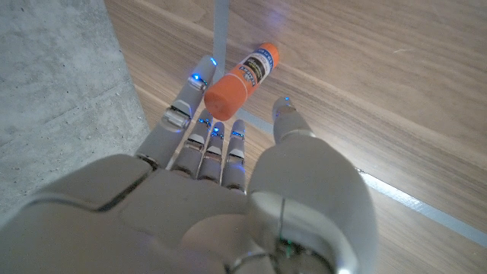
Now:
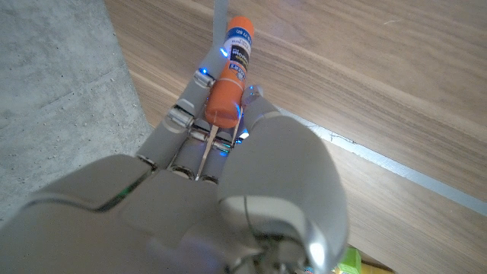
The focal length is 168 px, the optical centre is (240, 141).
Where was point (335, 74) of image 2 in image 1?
[339, 101]
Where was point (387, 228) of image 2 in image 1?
[400, 263]
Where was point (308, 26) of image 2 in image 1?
[310, 51]
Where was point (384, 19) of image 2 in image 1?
[394, 47]
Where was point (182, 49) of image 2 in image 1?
[183, 68]
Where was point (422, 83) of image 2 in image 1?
[439, 116]
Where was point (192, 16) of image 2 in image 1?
[192, 37]
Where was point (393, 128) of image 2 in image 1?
[406, 160]
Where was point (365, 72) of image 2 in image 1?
[373, 101]
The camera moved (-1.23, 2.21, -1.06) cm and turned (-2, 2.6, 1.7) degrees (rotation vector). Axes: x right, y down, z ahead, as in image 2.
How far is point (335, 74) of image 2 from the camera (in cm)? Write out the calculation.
In image 1: (339, 101)
Lens distortion: small, but non-square pixels can throw off triangulation
Depth by eye ≈ 19.6 cm
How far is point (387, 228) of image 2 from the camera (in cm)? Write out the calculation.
In image 1: (400, 263)
Lens distortion: small, but non-square pixels can throw off triangulation
Depth by eye ≈ 32.1 cm
